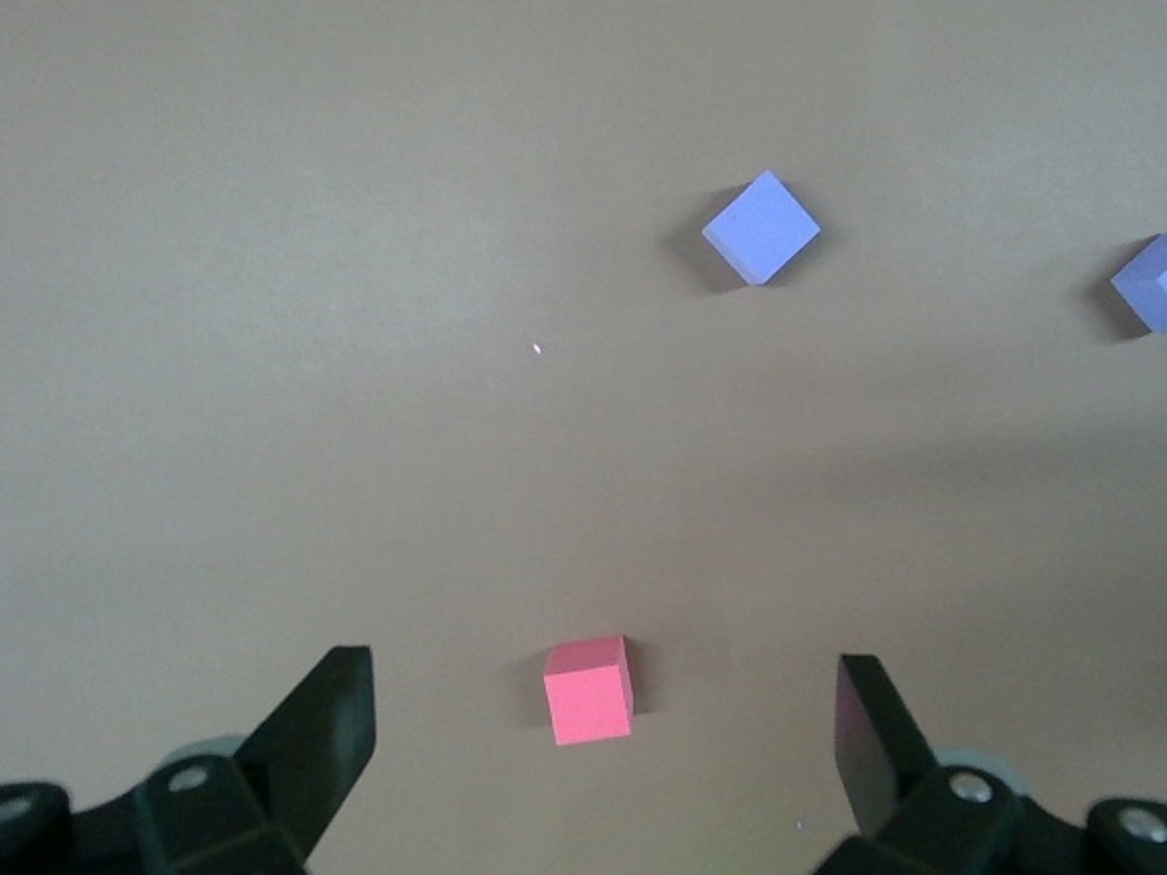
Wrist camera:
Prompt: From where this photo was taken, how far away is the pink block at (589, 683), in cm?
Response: 61.9 centimetres from the camera.

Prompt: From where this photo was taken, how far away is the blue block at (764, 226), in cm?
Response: 57.6 centimetres from the camera.

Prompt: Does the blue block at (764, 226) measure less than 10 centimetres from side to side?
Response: yes

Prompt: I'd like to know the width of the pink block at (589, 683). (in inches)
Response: roughly 2.5 inches

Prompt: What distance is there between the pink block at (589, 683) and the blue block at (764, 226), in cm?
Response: They're about 37.7 centimetres apart.

